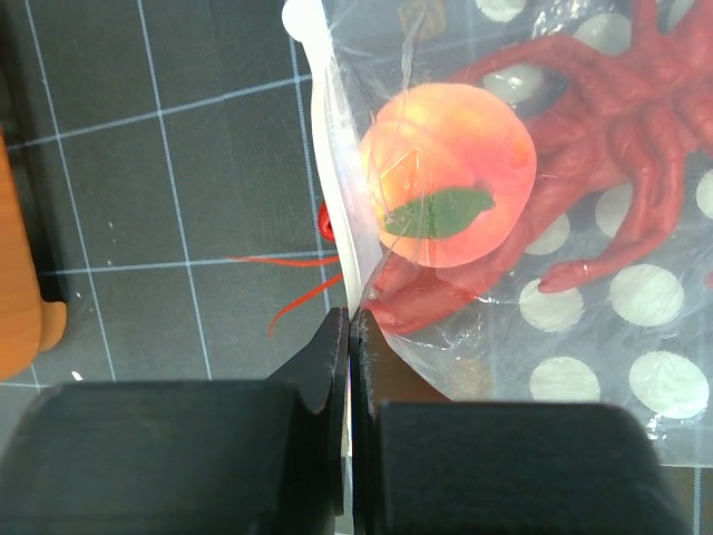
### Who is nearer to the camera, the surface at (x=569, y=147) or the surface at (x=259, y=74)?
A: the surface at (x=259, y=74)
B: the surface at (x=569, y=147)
B

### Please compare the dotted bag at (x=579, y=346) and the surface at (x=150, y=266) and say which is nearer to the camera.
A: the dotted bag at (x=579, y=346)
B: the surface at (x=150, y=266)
A

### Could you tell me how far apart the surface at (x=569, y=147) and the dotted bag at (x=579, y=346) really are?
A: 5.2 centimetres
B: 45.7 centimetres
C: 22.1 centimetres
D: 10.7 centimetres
D

